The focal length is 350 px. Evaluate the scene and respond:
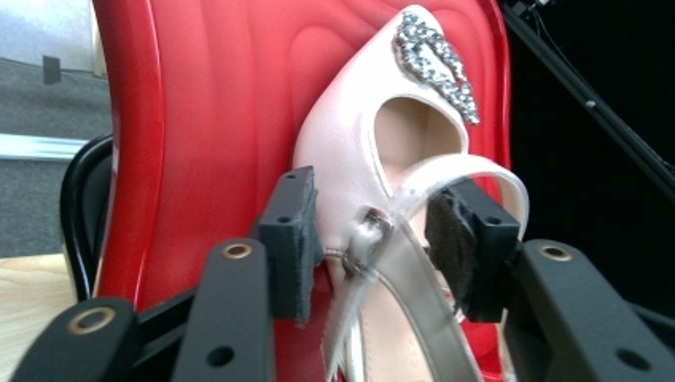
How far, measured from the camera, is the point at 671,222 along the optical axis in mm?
899

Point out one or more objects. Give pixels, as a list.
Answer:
- pale sandal (382, 152)

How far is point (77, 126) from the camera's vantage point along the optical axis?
118.4 cm

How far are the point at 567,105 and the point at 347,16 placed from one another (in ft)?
3.759

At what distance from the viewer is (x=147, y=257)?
12.0 cm

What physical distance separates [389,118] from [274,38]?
64 millimetres

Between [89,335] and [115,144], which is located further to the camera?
[115,144]

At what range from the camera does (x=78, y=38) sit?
4.578 ft

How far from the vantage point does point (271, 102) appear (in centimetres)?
15.0

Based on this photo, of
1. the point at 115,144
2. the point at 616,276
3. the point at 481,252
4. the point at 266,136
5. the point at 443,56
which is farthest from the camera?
the point at 616,276

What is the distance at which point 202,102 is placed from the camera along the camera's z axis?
129mm

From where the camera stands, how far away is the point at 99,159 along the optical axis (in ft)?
0.855

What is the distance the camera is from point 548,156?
3.656 feet

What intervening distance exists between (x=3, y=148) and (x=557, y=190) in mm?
1701

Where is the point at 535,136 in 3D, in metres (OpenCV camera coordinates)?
(0.655, -0.183, 1.138)

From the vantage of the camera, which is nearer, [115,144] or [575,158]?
[115,144]

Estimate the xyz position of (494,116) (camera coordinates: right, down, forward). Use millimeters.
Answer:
(126, -60, 278)

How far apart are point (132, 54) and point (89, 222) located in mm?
198
